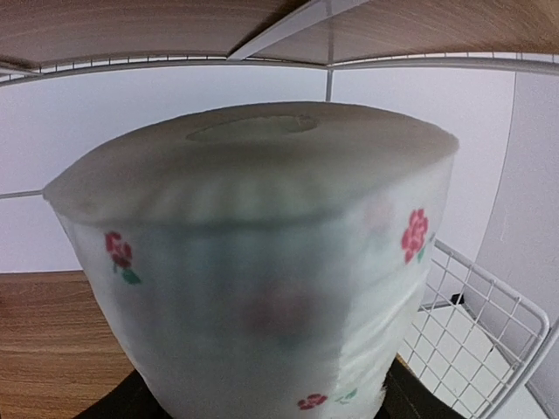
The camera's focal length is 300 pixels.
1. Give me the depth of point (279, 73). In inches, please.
15.1 inches
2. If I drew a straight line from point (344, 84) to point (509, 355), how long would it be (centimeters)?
55.9 centimeters
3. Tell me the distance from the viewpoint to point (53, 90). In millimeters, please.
355 millimeters
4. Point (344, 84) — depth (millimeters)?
390 millimeters
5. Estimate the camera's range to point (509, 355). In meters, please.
0.373 meters
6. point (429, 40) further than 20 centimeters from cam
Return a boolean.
False
